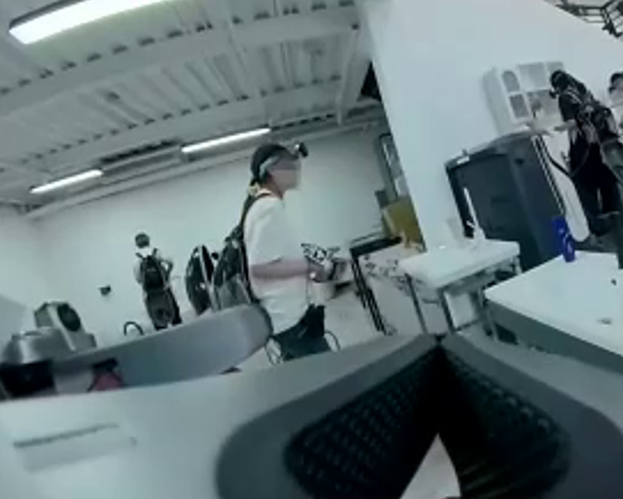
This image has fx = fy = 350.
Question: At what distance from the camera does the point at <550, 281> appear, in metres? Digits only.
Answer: 0.94

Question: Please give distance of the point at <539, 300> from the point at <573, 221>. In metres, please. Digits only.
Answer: 1.30

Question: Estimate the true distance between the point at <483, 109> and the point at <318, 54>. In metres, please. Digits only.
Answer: 1.81

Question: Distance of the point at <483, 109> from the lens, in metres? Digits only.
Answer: 2.86

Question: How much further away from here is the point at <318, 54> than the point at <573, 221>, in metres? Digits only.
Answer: 1.56

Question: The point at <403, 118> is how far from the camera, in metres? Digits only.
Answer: 2.20

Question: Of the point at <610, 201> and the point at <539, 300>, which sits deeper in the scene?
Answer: point at <610, 201>

